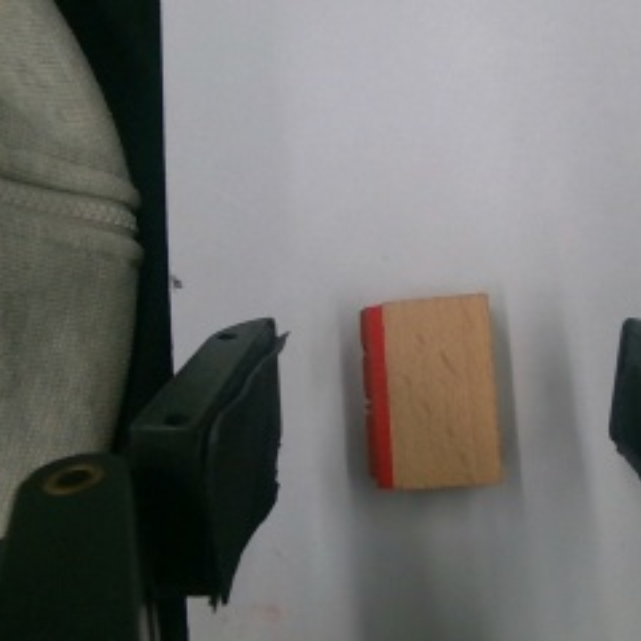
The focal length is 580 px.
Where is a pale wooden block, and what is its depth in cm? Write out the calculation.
Position in the image: (436, 391)
Edges: (424, 300), (438, 486)
Size in pixels = sqrt((438 - 424)**2 + (486 - 300)**2) = 187 px
Physical size ~ 3.5 cm
Distance = focal length * physical size / size in pixels = 580 * 3.5 / 187 = 10.9 cm
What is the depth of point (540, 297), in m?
0.13
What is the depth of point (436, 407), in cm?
10.9
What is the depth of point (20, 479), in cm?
15.5
